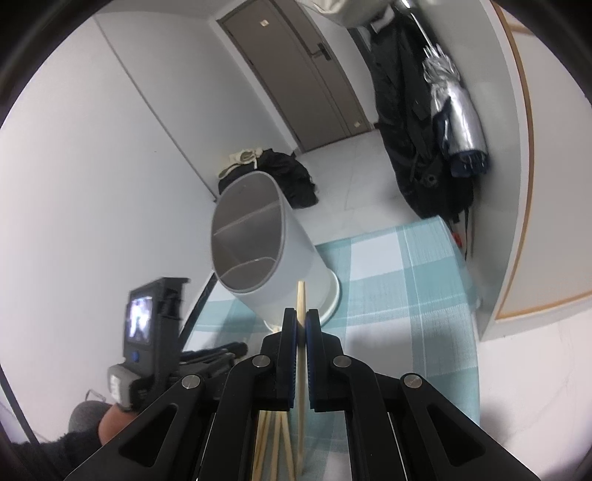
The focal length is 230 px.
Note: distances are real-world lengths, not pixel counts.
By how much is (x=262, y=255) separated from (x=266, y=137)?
212.5 cm

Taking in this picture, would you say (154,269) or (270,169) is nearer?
(154,269)

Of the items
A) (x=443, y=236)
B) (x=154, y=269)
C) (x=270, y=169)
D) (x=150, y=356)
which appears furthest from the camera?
(x=270, y=169)

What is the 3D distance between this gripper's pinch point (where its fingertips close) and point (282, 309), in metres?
0.11

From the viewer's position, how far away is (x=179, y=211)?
1131 millimetres

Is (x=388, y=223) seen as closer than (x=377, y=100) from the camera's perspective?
No

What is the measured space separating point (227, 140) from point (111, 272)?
1272mm

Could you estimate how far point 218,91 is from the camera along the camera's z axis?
1.48 metres

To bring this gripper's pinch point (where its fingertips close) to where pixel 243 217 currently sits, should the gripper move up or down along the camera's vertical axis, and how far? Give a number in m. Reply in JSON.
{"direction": "up", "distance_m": 0.081}

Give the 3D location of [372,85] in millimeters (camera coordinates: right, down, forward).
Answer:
(694, -1672, 1703)

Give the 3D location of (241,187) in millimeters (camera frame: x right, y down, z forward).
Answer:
(-73, -83, 261)

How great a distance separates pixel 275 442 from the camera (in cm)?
17.8

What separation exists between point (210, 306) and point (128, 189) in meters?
0.92

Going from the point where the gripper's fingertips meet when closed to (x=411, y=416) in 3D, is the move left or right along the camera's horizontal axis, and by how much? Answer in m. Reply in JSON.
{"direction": "right", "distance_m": 0.031}

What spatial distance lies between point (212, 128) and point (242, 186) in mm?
1547

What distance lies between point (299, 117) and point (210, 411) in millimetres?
2643

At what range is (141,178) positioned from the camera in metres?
0.93

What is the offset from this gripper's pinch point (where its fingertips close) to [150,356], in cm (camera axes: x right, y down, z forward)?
(-11.9, 4.2, 0.8)

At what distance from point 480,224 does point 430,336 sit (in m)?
0.38

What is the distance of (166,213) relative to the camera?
1.05 meters

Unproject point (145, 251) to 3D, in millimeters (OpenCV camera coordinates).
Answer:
(-768, -24, 931)

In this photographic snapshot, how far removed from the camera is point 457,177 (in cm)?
33.1

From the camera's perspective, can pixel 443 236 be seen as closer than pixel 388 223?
Yes

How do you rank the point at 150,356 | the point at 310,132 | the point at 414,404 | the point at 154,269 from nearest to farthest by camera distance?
the point at 414,404, the point at 150,356, the point at 154,269, the point at 310,132

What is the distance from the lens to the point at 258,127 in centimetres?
192.9

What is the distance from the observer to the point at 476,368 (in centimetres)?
14.1

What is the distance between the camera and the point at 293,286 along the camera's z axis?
0.23 meters
